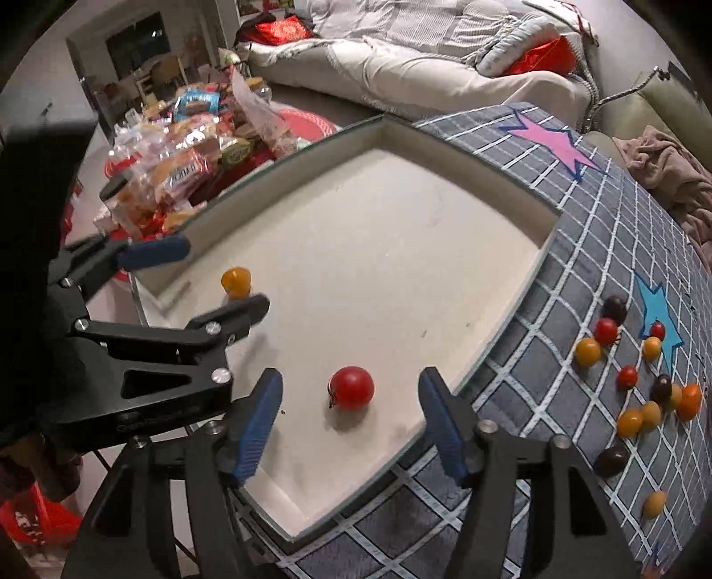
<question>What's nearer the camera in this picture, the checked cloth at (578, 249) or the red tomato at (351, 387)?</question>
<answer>the red tomato</answer>
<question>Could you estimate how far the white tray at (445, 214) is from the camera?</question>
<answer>21.0 cm</answer>
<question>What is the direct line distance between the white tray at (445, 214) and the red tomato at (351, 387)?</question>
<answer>16.2 cm</answer>
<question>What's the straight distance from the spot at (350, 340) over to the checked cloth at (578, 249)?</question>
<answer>23.7 cm</answer>
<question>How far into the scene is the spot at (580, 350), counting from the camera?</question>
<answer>14.0 cm</answer>
